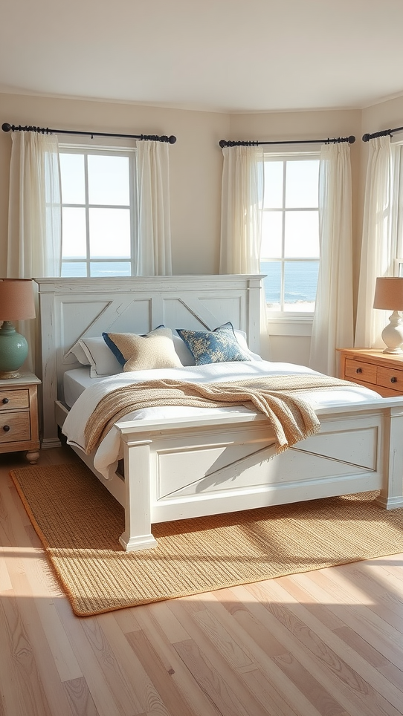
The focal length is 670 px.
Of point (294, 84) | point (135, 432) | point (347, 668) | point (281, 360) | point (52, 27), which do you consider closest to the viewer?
point (347, 668)

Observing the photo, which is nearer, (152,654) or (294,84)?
(152,654)

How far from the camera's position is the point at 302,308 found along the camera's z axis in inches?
224

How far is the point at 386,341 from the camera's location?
4.93m

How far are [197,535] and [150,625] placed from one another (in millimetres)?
845

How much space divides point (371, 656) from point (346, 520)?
1.23 meters

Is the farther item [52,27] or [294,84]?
[294,84]

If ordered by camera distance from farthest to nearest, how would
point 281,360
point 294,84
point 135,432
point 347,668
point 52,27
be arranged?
point 281,360 → point 294,84 → point 52,27 → point 135,432 → point 347,668

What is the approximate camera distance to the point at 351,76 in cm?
450

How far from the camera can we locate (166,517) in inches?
124

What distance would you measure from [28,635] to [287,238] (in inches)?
160

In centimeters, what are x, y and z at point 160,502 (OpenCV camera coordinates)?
(-19, 68, 313)

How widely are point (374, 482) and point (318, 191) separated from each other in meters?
2.80

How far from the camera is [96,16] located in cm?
340

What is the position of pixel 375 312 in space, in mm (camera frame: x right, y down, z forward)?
(1385, -365, 5299)

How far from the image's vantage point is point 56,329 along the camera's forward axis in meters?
4.79

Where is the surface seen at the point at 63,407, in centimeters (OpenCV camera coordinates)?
(-95, 34, 461)

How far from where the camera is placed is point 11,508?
365cm

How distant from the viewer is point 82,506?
3656mm

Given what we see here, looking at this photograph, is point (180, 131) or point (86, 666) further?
point (180, 131)

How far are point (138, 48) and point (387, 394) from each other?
9.19 ft

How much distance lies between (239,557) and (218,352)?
184 centimetres

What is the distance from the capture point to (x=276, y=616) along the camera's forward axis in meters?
2.51
